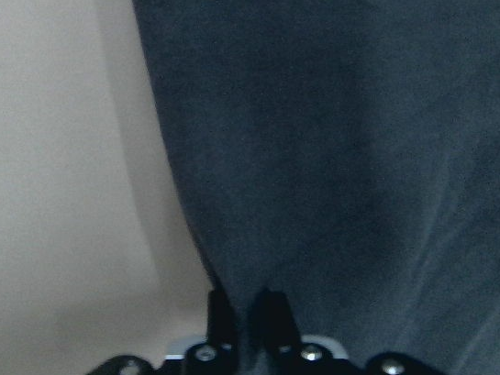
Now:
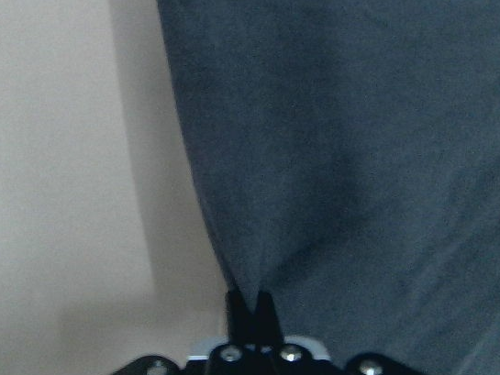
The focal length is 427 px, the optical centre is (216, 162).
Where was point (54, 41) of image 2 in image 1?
out of view
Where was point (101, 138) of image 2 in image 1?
out of view
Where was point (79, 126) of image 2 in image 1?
out of view
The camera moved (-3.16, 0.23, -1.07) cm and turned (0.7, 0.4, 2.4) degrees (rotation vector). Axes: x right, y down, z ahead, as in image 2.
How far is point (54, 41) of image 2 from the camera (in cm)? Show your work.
Same point in image 1: out of view, so can't triangulate
Depth by eye ~ 14.3 cm
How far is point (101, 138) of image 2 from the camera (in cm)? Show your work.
Same point in image 1: out of view, so can't triangulate
Depth by eye ~ 14.3 cm
